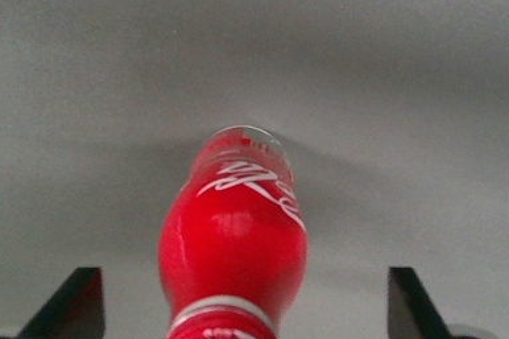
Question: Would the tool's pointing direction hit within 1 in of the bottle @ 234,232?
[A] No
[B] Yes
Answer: B

